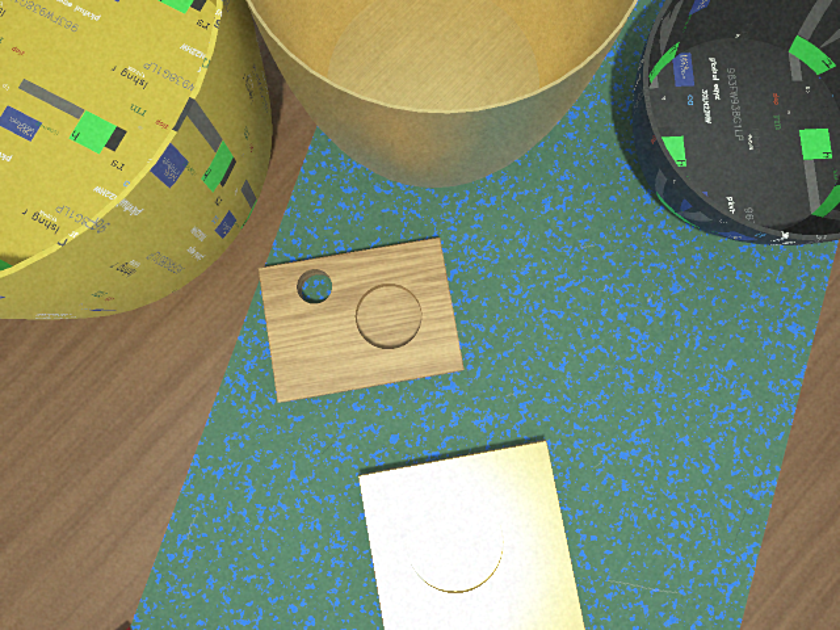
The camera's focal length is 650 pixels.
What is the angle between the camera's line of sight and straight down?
8°

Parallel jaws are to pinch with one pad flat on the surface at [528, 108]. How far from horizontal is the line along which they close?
0°

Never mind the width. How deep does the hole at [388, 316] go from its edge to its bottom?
0.009 metres

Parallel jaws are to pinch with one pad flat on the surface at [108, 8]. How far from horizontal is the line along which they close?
90°

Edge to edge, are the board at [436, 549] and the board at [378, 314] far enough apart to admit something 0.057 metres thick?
no

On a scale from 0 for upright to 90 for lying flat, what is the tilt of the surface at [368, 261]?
90°

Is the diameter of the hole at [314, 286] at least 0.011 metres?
yes

